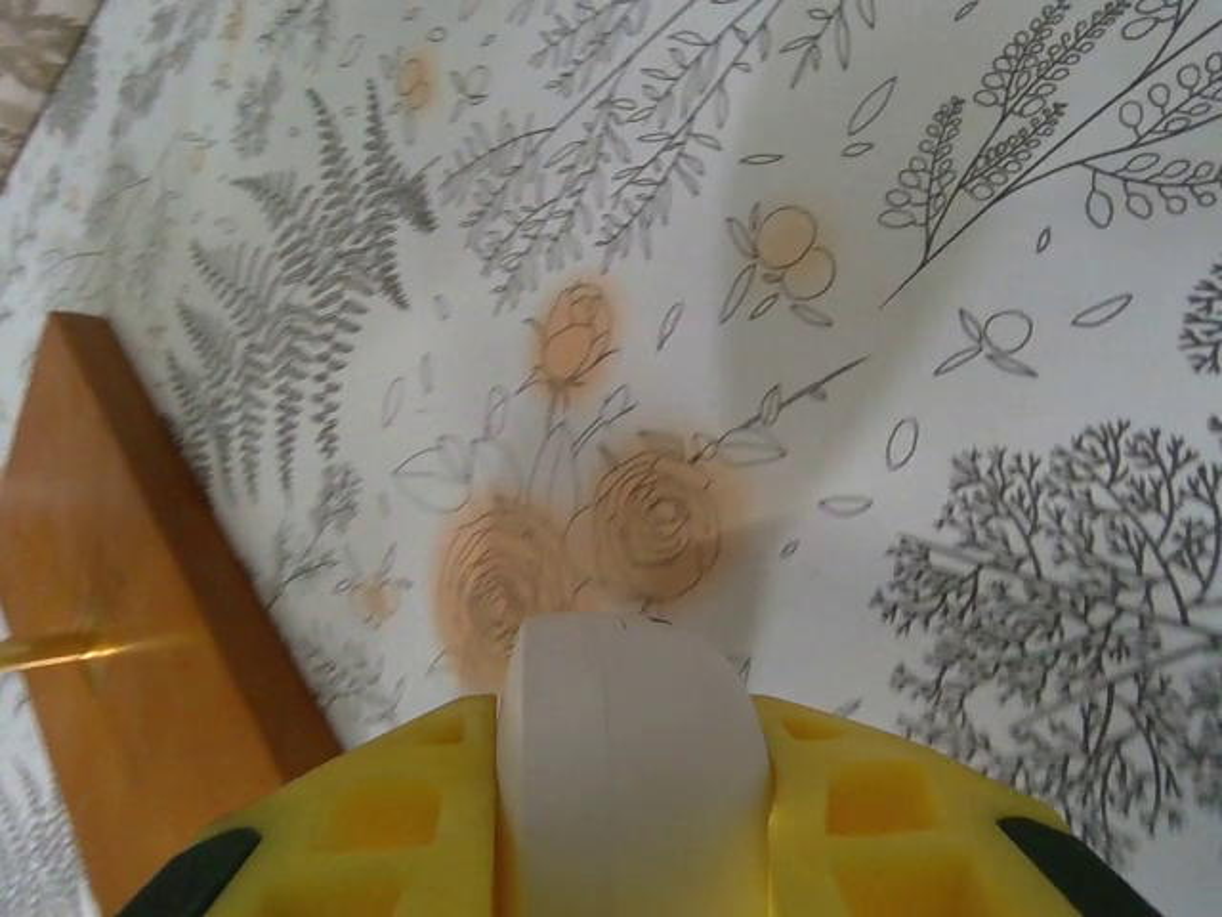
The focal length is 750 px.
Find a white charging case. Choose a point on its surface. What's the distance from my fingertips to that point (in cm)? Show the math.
Where the fingertips would meet: at (626, 742), depth ≈ 9.3 cm
White charging case: at (621, 709), depth ≈ 7.5 cm
Forward = object depth - fingertip depth = 7.5 - 9.3 = -1.8 cm
Right of the fingertips ≈ -0.1 cm
Down from the fingertips ≈ -1.0 cm
Distance = √(forward² + right² + down²) = √((-1.8)² + (-0.1)² + (-1.0)²) = 2.1 cm
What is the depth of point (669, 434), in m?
0.13
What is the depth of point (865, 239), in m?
0.11
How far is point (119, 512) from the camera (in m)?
0.23
